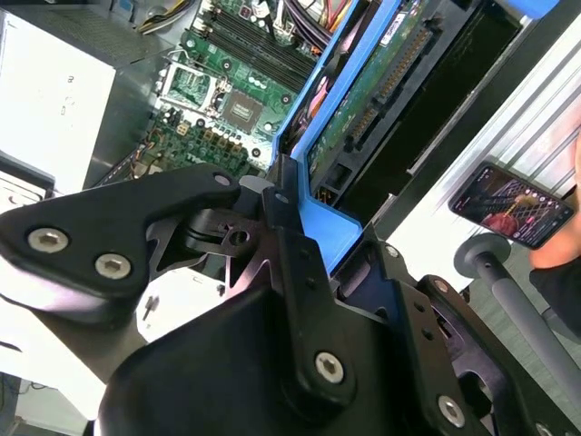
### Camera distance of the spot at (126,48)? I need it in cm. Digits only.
31.0

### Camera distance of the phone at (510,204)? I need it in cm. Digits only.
48.0

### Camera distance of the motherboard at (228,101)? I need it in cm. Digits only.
41.1

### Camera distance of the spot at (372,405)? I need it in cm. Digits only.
6.9

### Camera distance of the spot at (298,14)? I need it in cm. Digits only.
31.3

